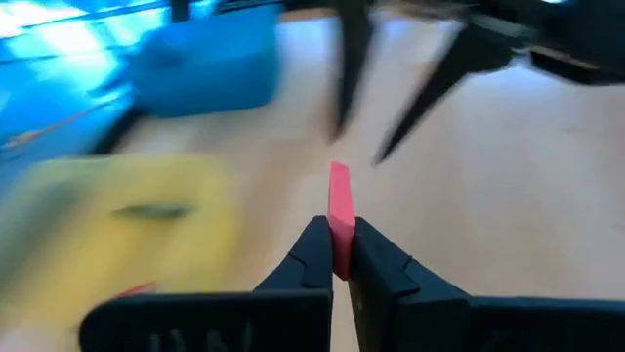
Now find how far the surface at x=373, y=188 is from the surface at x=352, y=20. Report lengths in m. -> 0.148m
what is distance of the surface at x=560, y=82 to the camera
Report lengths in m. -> 0.299m
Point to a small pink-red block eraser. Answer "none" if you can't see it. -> x=339, y=214
